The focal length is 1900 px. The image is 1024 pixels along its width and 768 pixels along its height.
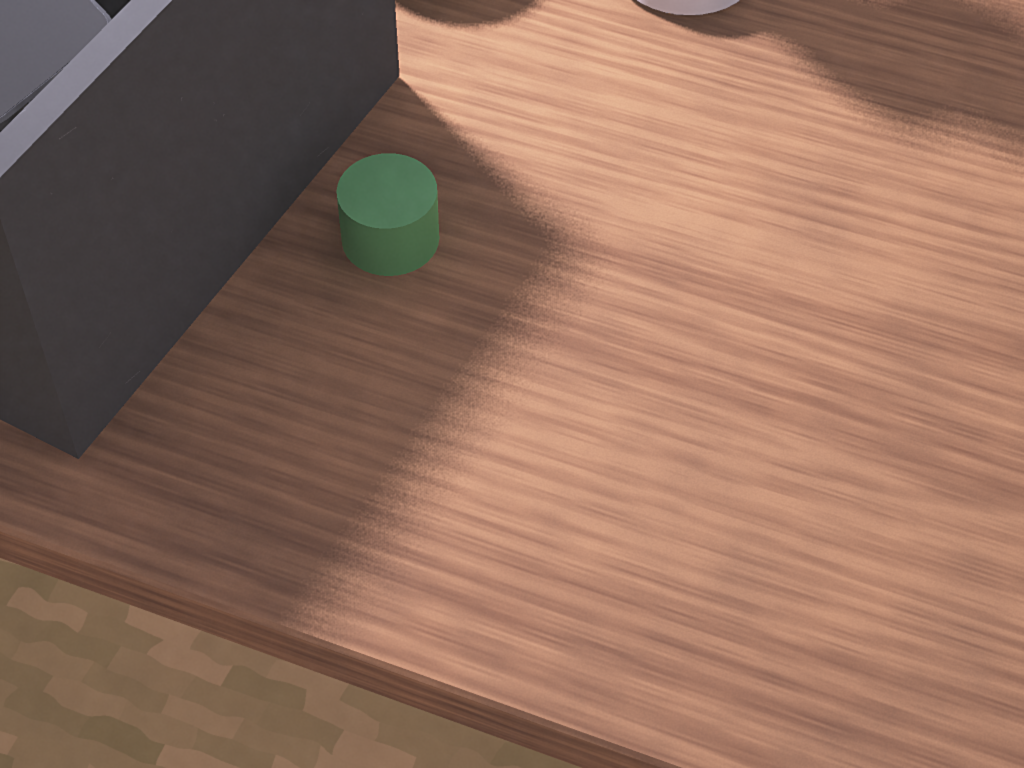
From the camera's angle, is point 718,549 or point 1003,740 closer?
point 1003,740

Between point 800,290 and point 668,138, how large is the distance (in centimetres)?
10.8

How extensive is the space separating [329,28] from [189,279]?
129 millimetres

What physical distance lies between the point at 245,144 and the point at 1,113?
0.412 ft

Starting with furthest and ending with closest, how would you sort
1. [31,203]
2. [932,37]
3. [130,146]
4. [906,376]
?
[932,37]
[906,376]
[130,146]
[31,203]

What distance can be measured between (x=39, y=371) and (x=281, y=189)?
16.3 centimetres

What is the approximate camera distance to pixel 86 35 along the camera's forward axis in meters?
0.871

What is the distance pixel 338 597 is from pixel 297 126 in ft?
0.735

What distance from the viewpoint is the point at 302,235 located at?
0.874 metres

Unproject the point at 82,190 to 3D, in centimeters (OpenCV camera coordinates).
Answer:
(-16.2, -7.3, 71.7)

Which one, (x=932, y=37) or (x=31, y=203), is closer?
(x=31, y=203)

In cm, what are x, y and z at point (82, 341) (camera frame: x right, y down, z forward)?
(-17.2, -1.7, 76.3)

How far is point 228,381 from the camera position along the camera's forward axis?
0.825m

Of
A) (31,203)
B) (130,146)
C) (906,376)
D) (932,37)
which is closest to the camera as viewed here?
(31,203)

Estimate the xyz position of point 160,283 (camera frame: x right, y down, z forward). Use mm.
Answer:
(-148, -42, 801)

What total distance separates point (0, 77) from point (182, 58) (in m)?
0.166

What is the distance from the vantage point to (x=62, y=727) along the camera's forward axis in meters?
1.397

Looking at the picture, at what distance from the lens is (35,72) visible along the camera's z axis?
0.867 meters

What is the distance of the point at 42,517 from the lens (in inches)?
30.87

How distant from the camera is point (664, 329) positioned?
0.843m

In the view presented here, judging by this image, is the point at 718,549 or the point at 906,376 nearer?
the point at 718,549

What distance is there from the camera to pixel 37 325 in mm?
727

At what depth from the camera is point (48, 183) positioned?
2.278 ft
